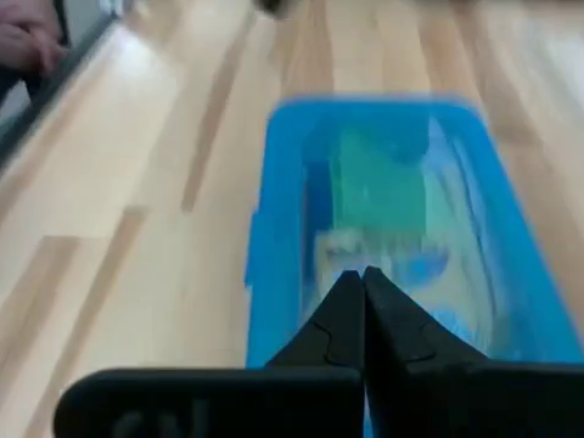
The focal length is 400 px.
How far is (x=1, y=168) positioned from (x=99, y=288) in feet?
0.46

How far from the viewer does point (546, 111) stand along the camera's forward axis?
0.33 m

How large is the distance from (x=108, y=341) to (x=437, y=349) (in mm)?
202

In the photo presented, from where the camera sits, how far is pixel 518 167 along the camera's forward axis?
0.946ft

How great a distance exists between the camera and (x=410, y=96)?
0.34 m

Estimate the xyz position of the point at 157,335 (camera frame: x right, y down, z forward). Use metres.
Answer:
(-0.072, 0.063, 0.218)

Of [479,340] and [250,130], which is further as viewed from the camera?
[250,130]

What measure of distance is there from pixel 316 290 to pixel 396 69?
25.3 cm

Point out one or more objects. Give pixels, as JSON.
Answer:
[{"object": "school essentials", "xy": [376, 194]}]

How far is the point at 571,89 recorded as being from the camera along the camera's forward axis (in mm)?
348

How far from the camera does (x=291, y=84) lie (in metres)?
0.36

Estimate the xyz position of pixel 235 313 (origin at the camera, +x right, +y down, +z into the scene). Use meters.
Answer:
(-0.031, 0.053, 0.224)

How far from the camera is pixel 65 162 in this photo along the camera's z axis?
30.2 centimetres

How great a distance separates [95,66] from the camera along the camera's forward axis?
381mm

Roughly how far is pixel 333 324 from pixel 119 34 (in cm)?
44.4

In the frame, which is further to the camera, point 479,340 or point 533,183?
point 533,183

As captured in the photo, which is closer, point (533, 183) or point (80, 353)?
point (80, 353)

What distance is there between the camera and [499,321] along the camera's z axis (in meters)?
0.20
